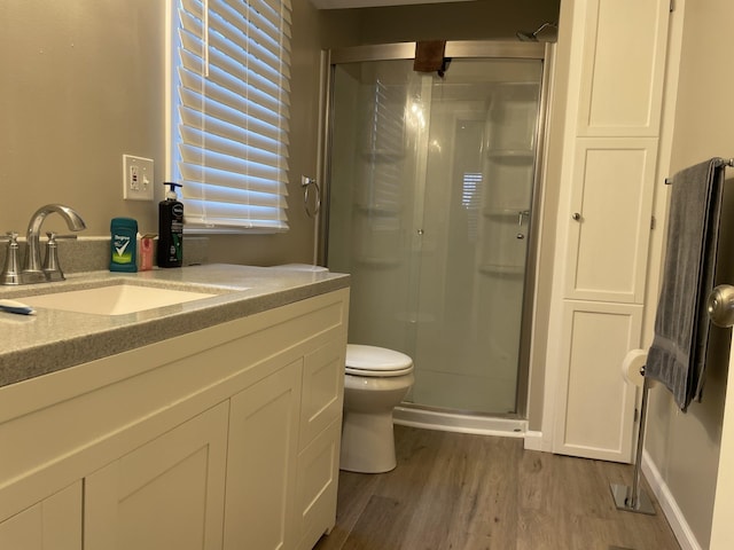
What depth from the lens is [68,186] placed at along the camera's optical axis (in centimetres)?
131

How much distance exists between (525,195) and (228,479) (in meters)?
2.36

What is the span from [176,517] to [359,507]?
1.13 meters

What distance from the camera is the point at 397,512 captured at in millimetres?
1897

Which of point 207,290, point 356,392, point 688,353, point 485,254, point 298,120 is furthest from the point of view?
point 485,254

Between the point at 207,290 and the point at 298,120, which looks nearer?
the point at 207,290

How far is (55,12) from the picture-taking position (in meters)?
1.23

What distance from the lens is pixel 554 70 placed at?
246cm

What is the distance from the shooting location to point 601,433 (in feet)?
7.90

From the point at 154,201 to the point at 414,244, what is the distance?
5.97 ft

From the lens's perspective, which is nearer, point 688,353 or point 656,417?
point 688,353

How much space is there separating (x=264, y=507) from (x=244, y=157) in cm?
128

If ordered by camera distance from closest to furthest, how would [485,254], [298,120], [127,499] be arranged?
[127,499], [298,120], [485,254]

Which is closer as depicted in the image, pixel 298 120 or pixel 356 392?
pixel 356 392

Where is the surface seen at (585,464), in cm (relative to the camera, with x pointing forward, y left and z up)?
(238, -97, -84)

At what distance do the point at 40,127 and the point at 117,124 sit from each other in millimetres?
244

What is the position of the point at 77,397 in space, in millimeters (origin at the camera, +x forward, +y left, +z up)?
(688, 373, -157)

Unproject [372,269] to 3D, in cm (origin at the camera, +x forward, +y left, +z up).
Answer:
(324, -3, 3)

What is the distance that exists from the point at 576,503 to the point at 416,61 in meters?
2.17

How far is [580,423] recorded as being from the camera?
2428 mm

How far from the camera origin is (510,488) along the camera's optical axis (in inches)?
83.0

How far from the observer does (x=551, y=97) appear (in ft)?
8.17

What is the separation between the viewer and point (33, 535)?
0.64 m
